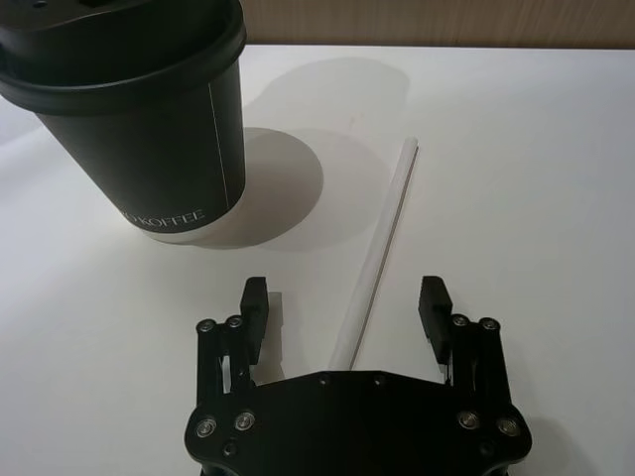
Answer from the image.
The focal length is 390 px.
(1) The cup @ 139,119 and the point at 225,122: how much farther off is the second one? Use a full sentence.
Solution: Behind the cup @ 139,119, at a greater camera distance, sits the point at 225,122, by 0.029 meters.
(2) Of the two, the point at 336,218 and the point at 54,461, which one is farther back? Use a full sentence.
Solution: Looking at the point at 336,218 and the point at 54,461, the one further back is the point at 336,218.
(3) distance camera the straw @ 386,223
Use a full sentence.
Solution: Along the camera's viewing axis, the straw @ 386,223 is 0.208 meters out.
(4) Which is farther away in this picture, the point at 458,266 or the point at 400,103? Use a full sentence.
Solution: Between the point at 458,266 and the point at 400,103, the more distant from the lens is the point at 400,103.
